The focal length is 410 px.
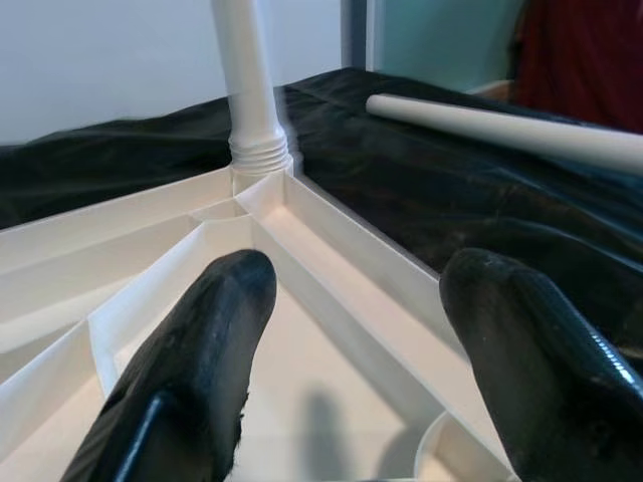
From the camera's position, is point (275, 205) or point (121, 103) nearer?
point (275, 205)

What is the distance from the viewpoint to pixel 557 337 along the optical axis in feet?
0.21

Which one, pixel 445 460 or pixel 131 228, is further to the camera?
pixel 131 228

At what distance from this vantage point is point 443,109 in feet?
1.50

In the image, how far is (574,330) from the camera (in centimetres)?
6.2

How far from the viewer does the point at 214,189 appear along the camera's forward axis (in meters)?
0.33

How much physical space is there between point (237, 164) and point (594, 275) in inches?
9.92

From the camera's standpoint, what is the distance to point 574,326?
2.48 inches

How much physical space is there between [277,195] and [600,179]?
0.969 feet

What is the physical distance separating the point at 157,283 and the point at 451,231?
19.5cm

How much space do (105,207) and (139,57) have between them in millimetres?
325

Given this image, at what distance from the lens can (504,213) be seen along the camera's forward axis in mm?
301

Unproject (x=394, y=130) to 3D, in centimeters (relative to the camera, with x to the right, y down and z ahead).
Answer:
(8.4, -13.1, 48.9)

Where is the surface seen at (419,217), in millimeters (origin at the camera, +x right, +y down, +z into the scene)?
(72, -17, 307)

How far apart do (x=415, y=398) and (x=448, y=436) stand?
0.02 metres

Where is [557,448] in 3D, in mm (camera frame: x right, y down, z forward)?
(36, 32, 63)

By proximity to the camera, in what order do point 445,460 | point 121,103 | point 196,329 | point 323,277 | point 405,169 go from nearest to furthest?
point 196,329 → point 445,460 → point 323,277 → point 405,169 → point 121,103

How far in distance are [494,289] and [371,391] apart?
11.7 cm

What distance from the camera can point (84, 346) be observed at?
0.20 m

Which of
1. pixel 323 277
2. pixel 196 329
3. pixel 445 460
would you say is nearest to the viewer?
pixel 196 329

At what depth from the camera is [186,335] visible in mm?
64

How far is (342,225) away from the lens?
10.57 inches
